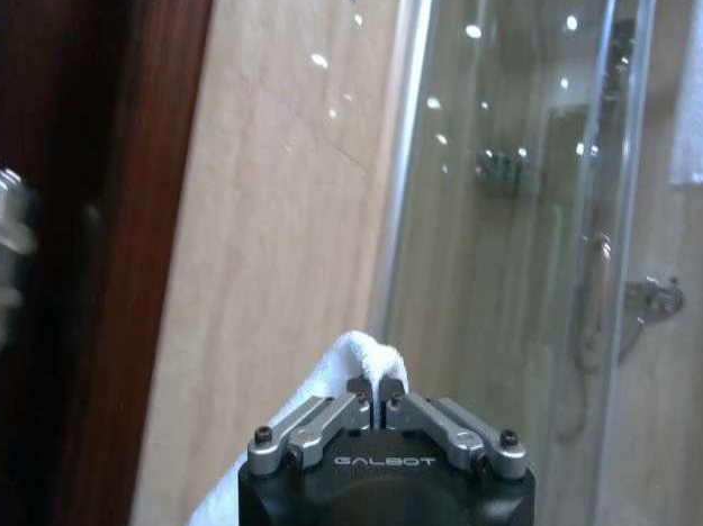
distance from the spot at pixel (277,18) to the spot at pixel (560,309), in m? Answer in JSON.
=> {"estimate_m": 0.614}
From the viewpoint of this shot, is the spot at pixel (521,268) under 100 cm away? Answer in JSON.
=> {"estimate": true}
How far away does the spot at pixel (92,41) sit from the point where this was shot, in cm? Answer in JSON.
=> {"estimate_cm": 41.7}
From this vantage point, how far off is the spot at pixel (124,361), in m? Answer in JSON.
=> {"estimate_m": 0.394}
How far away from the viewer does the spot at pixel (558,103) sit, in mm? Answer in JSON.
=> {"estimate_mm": 725}
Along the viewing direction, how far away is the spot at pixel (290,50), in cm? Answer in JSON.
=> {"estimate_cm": 57.3}
